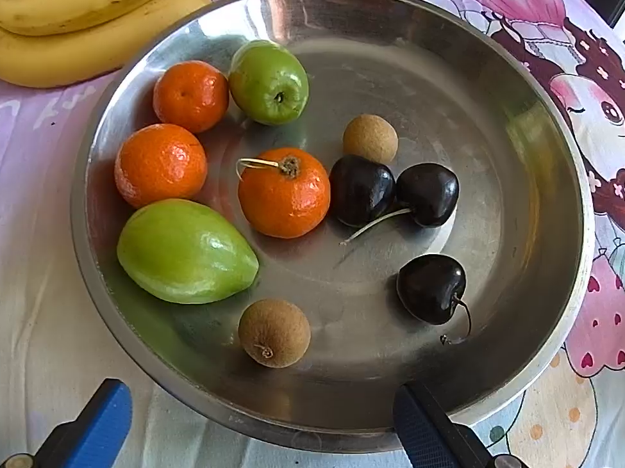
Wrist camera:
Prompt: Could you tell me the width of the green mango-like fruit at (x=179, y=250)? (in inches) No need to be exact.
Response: 2 inches.

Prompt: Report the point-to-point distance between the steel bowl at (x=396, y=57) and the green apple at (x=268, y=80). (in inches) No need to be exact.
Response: 4 inches.

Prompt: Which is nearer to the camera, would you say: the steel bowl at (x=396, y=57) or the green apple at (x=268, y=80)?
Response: The green apple.

